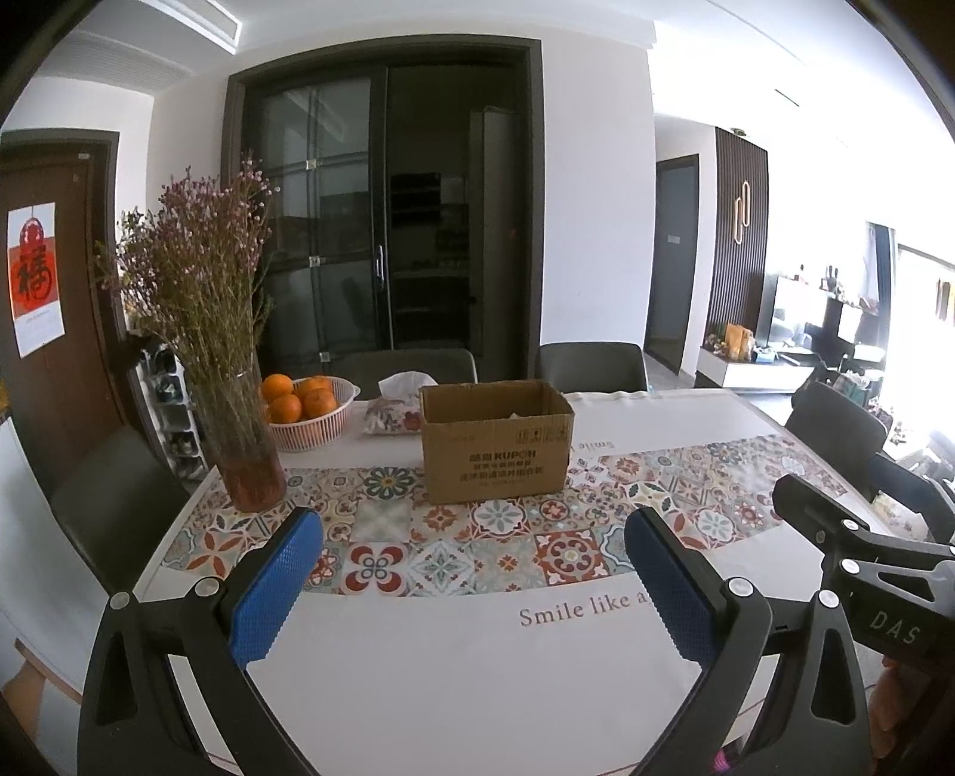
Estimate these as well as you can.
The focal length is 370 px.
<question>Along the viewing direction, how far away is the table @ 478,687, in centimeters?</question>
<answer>Roughly 31.4 cm.</answer>
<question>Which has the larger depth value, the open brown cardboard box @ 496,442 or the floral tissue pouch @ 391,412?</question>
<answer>My answer is the floral tissue pouch.</answer>
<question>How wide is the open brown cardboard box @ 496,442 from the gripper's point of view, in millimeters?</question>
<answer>My estimate is 232 mm.</answer>
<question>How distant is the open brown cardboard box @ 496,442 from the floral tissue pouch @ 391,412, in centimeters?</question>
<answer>Approximately 31.6 cm.</answer>
